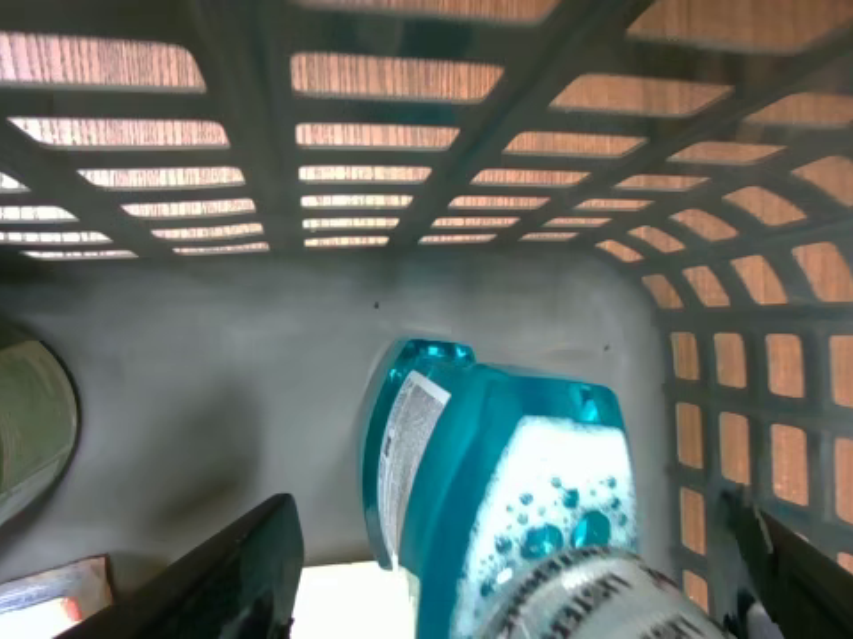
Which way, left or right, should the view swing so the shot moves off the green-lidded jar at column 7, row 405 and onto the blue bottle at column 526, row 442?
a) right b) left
a) right
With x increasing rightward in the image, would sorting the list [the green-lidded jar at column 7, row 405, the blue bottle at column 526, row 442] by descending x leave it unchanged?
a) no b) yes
a) no
